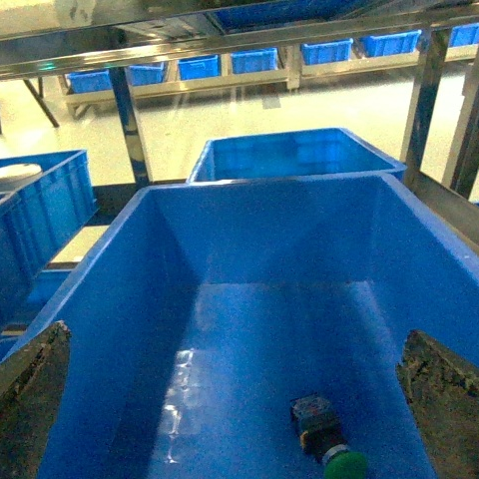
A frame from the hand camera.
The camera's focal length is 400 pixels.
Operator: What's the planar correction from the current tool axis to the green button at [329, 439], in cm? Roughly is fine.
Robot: The alignment correction needed for the green button at [329, 439] in gripper coordinates is 10cm right and 25cm down.
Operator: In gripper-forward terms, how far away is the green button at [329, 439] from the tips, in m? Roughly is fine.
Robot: The gripper's remaining advance to be level with the green button at [329, 439] is 0.14m.
